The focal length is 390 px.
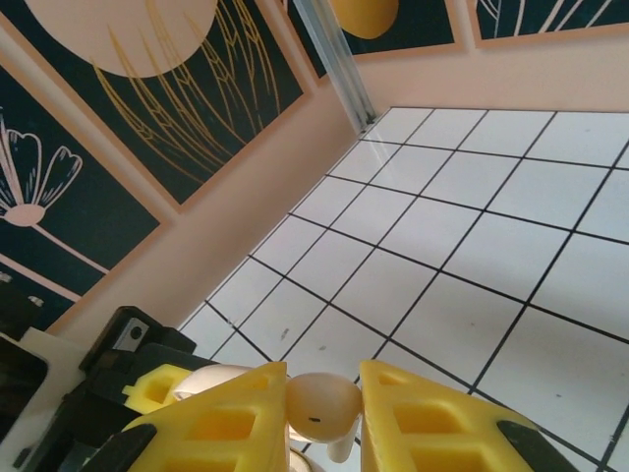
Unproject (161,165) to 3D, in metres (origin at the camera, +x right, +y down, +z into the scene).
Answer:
(-0.237, -0.116, 0.601)

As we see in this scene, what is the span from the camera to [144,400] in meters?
0.149

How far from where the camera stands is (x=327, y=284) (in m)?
0.517

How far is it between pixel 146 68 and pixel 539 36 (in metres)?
0.528

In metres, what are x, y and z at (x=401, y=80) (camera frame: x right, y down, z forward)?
(0.156, -0.286, 0.691)

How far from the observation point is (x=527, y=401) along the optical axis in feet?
1.049

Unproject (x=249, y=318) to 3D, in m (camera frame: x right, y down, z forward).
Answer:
(-0.091, 0.109, 0.545)

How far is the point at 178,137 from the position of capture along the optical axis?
1.986 ft

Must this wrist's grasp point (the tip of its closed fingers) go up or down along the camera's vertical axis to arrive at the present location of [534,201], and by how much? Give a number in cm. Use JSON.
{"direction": "up", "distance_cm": 8.0}

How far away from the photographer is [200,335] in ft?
1.860

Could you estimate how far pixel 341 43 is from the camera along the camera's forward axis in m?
0.712

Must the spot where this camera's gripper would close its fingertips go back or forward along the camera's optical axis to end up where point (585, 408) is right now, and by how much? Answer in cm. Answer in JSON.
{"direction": "forward", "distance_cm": 20.6}

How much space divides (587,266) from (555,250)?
0.111 ft

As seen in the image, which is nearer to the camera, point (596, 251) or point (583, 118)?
point (596, 251)

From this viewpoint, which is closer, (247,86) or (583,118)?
(583,118)

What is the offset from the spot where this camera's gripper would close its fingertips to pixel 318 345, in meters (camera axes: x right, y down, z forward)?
(0.003, 0.090, 0.364)

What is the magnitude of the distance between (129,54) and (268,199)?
1.044 ft

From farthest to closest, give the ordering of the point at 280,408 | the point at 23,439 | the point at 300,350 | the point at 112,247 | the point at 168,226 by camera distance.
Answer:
1. the point at 168,226
2. the point at 112,247
3. the point at 300,350
4. the point at 23,439
5. the point at 280,408

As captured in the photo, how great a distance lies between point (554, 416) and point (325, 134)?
614 millimetres

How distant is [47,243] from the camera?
0.532 metres

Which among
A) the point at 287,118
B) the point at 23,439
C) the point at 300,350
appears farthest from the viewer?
the point at 287,118

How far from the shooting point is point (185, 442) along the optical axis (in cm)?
6.0

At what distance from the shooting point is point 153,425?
0.210 feet

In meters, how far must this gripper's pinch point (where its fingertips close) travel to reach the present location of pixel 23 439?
0.136

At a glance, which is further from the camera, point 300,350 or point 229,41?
point 229,41

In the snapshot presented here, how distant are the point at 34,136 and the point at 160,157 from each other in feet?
0.525

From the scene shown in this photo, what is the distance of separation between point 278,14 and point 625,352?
0.662 meters
